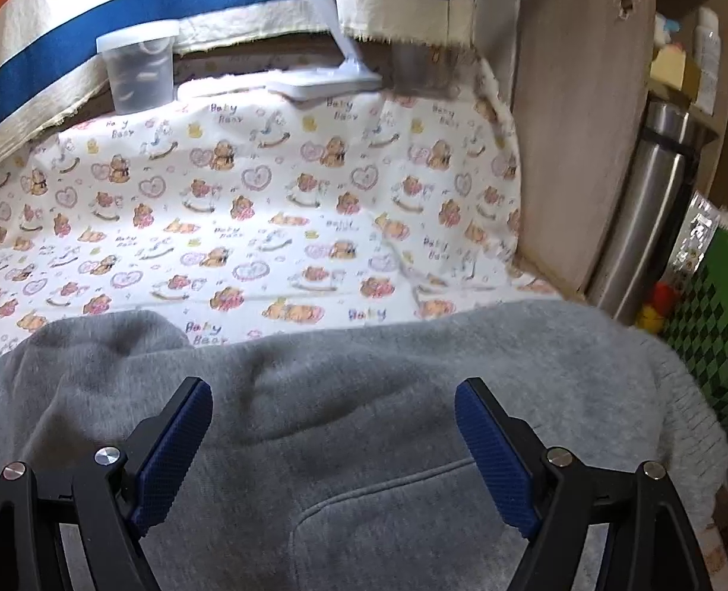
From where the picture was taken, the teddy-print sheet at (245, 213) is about 42.4 centimetres away.
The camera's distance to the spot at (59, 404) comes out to 12.6 centimetres.
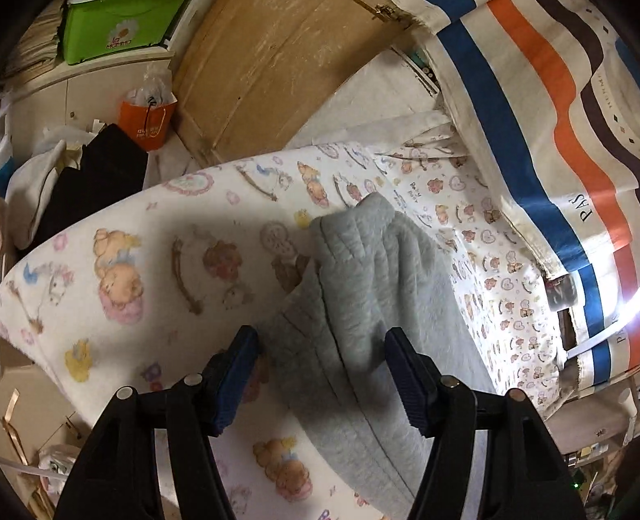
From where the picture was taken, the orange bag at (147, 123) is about 62.3 centimetres away.
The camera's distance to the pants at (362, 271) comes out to 12.0 centimetres.
